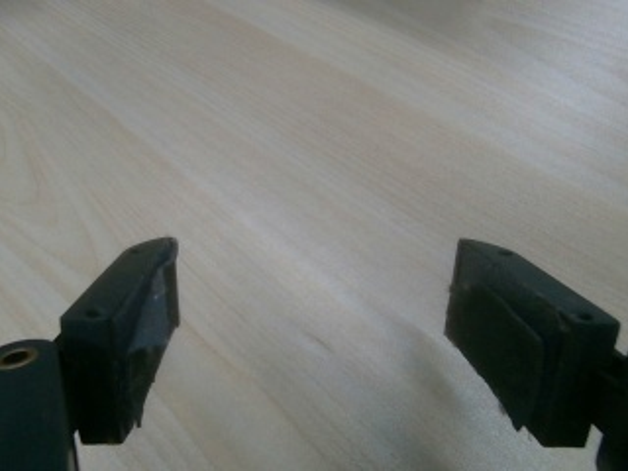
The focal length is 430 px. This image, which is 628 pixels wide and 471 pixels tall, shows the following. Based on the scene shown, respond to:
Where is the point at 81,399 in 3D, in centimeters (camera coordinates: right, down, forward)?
(-3.6, 2.6, 6.3)

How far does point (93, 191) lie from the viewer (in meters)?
0.16

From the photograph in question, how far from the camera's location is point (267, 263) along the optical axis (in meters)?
0.14

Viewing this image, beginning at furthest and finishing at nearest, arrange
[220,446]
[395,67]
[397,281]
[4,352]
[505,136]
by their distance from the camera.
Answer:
1. [395,67]
2. [505,136]
3. [397,281]
4. [220,446]
5. [4,352]

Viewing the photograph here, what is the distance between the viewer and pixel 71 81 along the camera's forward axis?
194 millimetres

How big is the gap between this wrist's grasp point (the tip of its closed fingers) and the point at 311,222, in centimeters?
4.0

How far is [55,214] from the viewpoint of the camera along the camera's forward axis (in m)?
0.15

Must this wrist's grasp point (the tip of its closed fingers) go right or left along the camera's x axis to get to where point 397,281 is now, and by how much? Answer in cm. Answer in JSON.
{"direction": "right", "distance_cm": 2.8}

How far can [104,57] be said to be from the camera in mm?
202

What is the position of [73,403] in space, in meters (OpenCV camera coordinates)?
(-0.037, 0.026, 0.063)

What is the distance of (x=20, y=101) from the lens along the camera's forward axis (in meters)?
0.19

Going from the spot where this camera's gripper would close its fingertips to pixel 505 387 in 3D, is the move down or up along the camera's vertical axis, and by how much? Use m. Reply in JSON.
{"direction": "down", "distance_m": 0.021}

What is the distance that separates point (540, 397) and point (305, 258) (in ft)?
0.28

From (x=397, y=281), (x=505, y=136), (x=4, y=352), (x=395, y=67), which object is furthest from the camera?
(x=395, y=67)

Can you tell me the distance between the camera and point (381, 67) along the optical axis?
0.19 m

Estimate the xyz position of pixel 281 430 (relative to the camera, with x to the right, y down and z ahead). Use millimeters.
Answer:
(-9, 54, 118)

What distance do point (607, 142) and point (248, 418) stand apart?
158 mm

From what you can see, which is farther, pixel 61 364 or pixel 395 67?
pixel 395 67

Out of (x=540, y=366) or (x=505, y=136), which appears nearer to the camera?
(x=540, y=366)

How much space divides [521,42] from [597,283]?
0.11m

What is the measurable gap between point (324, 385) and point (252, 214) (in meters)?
0.06

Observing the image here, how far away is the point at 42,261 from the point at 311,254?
0.10m

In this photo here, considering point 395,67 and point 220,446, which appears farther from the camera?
point 395,67

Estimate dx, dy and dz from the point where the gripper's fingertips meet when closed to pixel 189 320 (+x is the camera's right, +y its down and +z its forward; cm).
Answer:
(-3.8, 2.1, 2.1)

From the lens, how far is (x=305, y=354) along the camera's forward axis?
0.420 ft

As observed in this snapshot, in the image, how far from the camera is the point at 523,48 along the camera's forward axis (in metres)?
0.19

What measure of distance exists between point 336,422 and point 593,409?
2.56 inches
